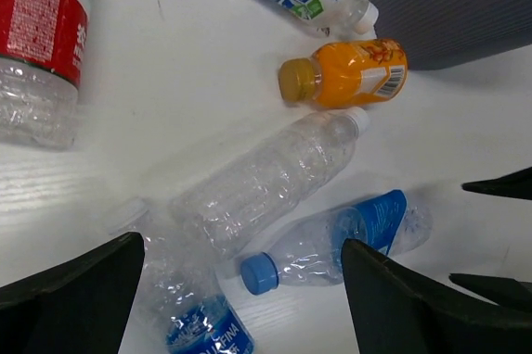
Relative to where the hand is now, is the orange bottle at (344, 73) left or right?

right

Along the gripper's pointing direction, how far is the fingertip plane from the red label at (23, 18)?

5.0in

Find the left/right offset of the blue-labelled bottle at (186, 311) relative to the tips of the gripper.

left 1.8in

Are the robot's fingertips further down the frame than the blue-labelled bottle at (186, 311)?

no

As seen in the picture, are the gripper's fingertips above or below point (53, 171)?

below

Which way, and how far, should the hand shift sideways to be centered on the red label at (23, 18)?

left 4.9in

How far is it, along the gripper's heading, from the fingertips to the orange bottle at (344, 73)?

8.7in

